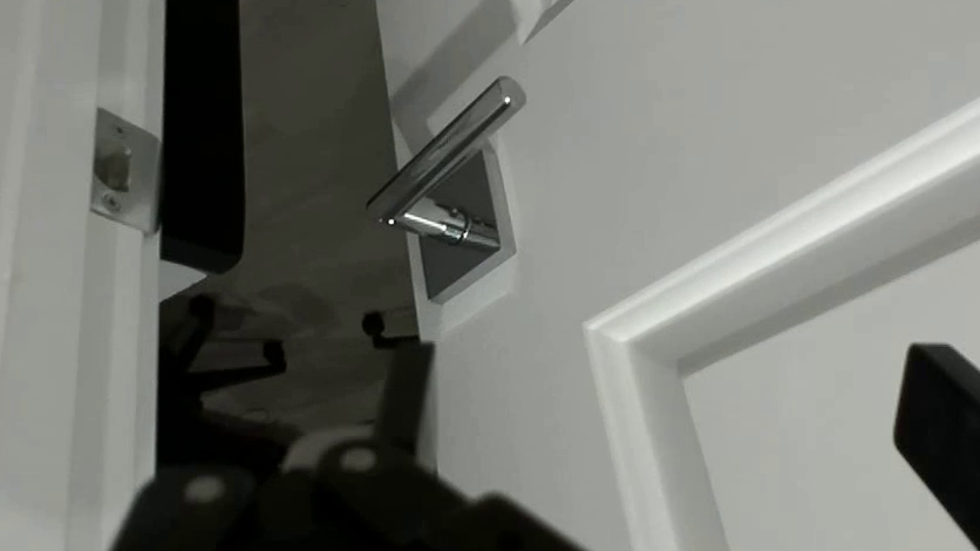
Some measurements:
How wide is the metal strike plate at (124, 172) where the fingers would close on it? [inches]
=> roughly 1.3 inches
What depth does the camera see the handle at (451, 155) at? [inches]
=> roughly 16.9 inches
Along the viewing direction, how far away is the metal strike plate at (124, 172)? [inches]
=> roughly 15.9 inches
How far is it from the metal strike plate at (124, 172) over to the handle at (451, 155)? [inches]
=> roughly 6.1 inches
